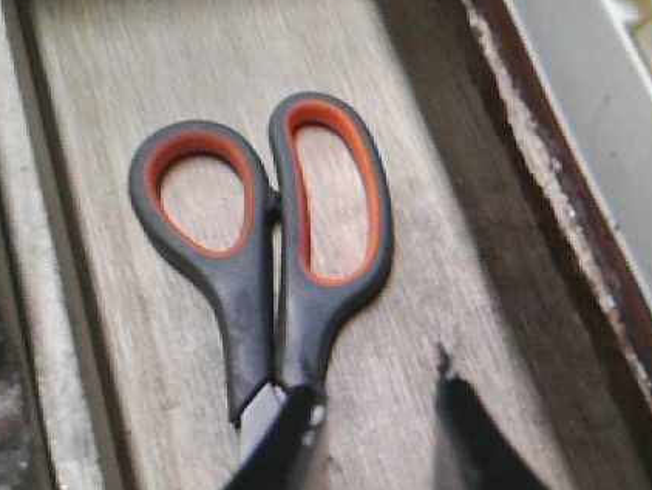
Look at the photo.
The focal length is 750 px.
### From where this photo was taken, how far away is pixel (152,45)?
255 mm, roughly.

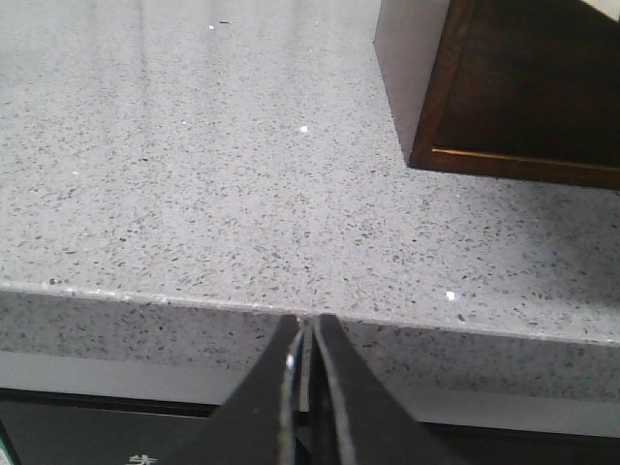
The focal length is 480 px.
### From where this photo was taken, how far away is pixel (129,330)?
192 mm, roughly.

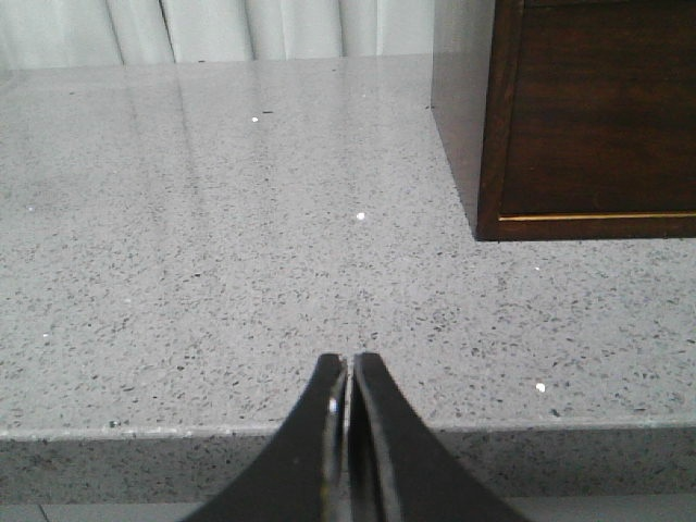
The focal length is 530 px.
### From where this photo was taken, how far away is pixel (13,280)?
288 mm, roughly.

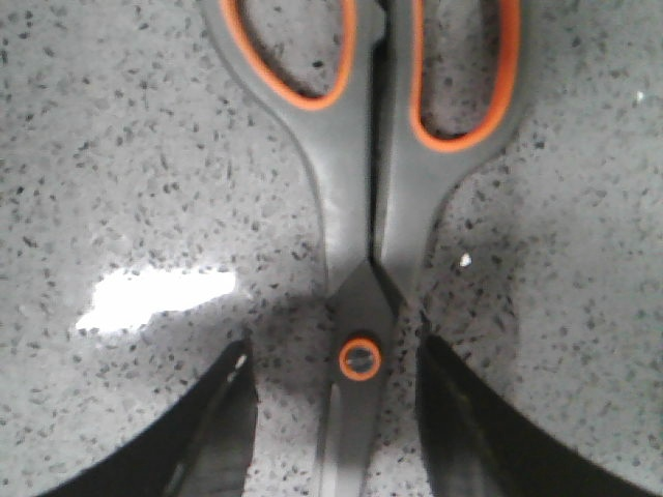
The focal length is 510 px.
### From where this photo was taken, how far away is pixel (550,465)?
68 mm, roughly.

